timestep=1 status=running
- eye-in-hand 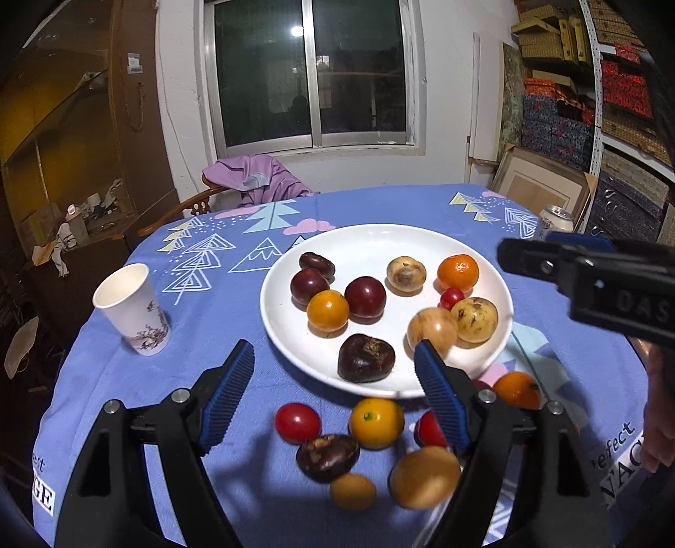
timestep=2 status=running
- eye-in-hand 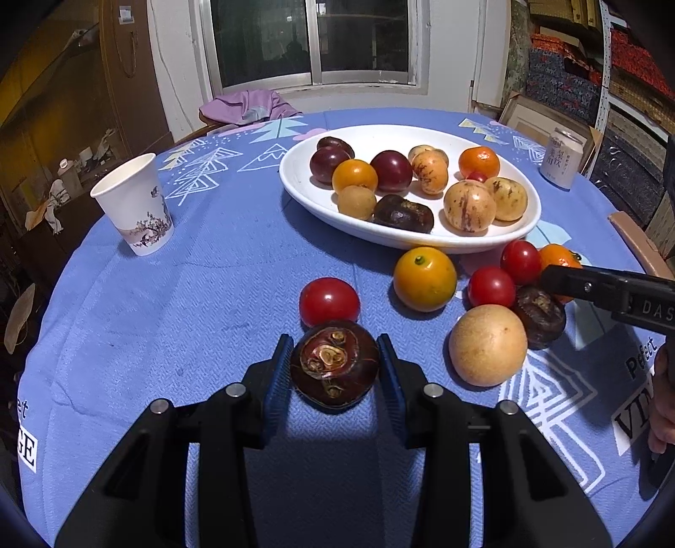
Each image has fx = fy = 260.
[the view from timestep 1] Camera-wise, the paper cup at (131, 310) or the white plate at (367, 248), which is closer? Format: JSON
{"result": "paper cup"}
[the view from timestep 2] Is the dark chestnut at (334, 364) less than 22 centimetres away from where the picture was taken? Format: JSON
{"result": true}
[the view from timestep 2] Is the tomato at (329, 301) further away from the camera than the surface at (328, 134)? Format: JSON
{"result": false}
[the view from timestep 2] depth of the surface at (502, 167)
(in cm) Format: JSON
{"result_cm": 23.5}
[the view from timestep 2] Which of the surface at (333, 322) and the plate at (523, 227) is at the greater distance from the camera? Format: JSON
{"result": "plate at (523, 227)"}
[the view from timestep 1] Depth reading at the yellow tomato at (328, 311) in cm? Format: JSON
{"result_cm": 22.1}
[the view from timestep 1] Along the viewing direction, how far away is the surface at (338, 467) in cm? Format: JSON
{"result_cm": 12.3}
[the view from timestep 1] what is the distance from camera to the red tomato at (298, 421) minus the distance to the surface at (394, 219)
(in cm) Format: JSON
{"result_cm": -29.1}
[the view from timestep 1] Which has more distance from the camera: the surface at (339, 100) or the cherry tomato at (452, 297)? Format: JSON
{"result": "surface at (339, 100)"}
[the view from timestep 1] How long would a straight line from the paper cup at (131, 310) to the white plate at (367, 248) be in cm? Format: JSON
{"result_cm": 29.0}
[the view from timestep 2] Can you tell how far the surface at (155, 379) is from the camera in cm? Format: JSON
{"result_cm": 12.3}
